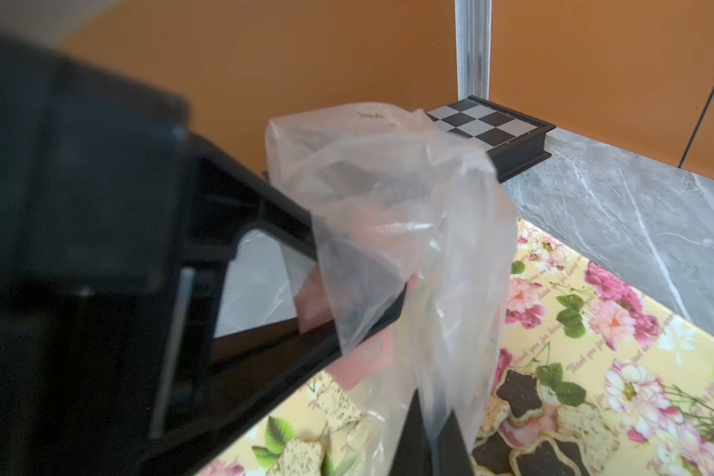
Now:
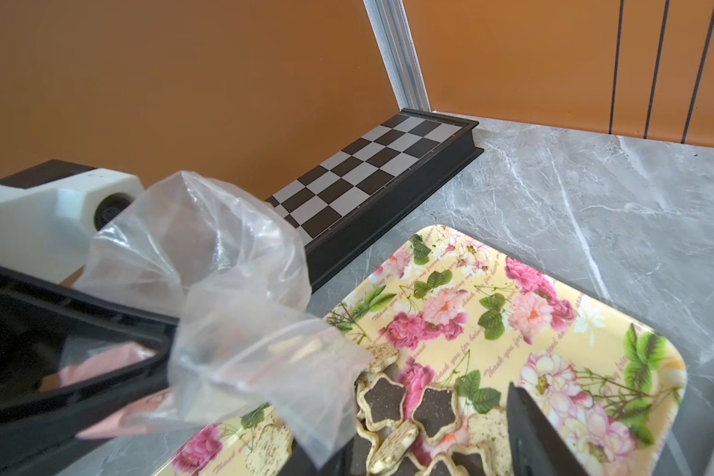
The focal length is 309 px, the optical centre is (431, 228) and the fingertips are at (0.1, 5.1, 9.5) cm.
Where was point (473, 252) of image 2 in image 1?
[549, 249]
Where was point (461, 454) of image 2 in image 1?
[558, 440]
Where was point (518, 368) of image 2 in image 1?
[602, 371]
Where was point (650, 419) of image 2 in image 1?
out of view
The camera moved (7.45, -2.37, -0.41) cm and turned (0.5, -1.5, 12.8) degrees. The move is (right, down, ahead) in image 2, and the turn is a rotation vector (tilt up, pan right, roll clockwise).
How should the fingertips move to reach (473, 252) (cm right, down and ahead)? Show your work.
Match in image 1: (549, 249)
Lens distortion: small
With the camera's turn undone = (549, 249) rotated by (-0.5, 1.5, -12.8) degrees = (560, 224)
Parallax in x = 560 - 473 = 87 px
Pixels from centre = 560 - 431 = 129 px
Depth = (focal length * move right - pixels from centre * move ahead) / parallax = (309 * 7.45 - 129 * (-0.41)) / 87 = (2302.05 - (-52.89)) / 87 = 2354.94 / 87 = 27.1 cm
Right of the camera = (x - centre x) * depth / focal length = (473 - 431) * 27.1 / 309 = 3.7 cm
Down from the camera = (y - centre y) * depth / focal length = (252 - 228) * 27.1 / 309 = 2.1 cm
Offset = (right, down, depth) - fingertips = (3.7, 2.1, 27.1) - (0.1, 5.1, 9.5) = (3.6, -3.0, 17.6) cm
Between the fingers? no
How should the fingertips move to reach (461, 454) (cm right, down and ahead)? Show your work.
Match in image 1: (558, 440)
Lens distortion: small
With the camera's turn undone = (558, 440) rotated by (-0.5, 1.5, -12.8) degrees = (613, 412)
Parallax in x = 613 - 461 = 152 px
Pixels from centre = 613 - 431 = 182 px
Depth = (focal length * move right - pixels from centre * move ahead) / parallax = (309 * 7.45 - 182 * (-0.41)) / 152 = (2302.05 - (-74.62)) / 152 = 2376.67 / 152 = 15.6 cm
Right of the camera ≈ 1.6 cm
Down from the camera ≈ 10.7 cm
Offset = (right, down, depth) - fingertips = (1.6, 10.7, 15.6) - (0.1, 5.1, 9.5) = (1.5, 5.6, 6.1) cm
Between the fingers? no
